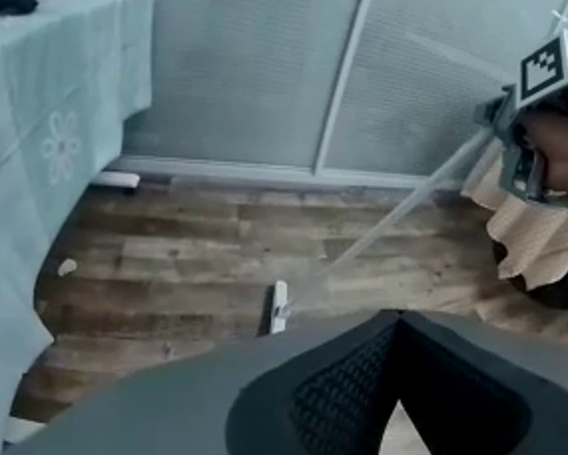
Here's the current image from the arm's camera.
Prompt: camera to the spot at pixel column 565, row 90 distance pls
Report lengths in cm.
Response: 15.2 centimetres.

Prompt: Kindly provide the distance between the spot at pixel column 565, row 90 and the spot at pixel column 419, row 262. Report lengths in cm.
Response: 114.9 centimetres.

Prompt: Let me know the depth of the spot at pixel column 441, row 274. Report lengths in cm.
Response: 116.7 centimetres.

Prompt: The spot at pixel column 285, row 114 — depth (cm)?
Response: 126.5 centimetres.

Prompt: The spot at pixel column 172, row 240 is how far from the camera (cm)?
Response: 116.4 centimetres.

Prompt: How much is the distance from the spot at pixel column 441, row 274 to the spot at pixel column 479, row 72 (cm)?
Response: 101.0 centimetres.

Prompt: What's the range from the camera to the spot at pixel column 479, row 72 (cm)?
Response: 112.1 centimetres.

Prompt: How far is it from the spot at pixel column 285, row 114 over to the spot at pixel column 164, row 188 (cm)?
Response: 61.2 centimetres.

